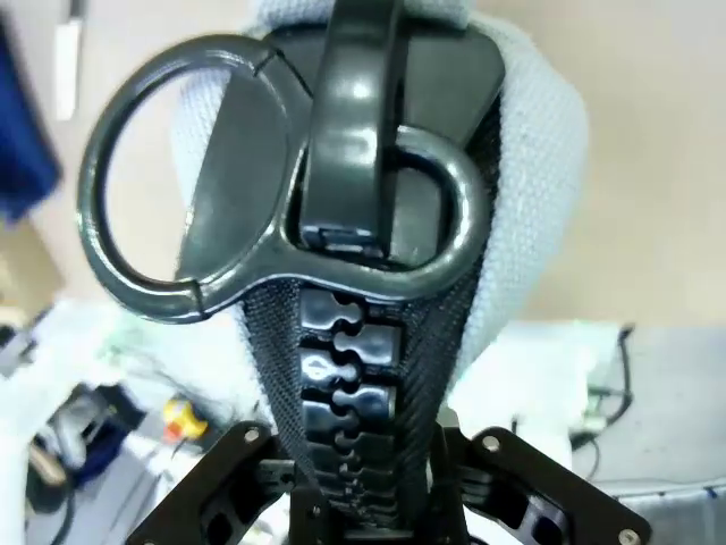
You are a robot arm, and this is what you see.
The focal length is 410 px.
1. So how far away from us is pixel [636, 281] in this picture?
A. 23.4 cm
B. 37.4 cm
A
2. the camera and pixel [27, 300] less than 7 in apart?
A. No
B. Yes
A
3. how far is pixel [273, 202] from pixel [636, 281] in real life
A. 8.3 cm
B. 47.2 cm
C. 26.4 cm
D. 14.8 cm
C
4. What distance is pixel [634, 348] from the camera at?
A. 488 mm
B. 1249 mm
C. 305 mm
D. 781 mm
B
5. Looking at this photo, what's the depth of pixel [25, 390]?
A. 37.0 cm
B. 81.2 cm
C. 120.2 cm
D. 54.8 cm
D
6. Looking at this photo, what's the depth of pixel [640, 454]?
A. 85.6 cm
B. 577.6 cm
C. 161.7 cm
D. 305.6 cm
C
